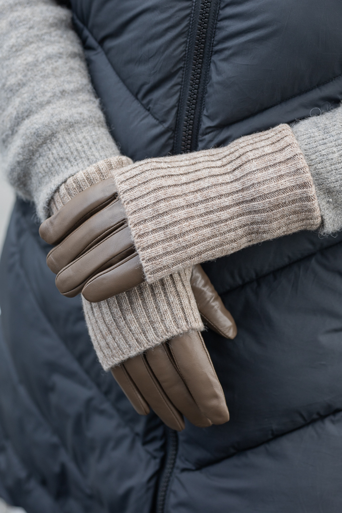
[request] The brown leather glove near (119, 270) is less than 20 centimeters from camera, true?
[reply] No.
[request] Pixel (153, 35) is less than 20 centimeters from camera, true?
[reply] No.
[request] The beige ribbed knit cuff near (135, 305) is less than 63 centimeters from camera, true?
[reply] Yes.
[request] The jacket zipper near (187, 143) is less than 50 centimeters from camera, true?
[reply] Yes.
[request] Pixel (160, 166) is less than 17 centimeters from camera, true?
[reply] No.
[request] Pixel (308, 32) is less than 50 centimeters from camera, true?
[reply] Yes.
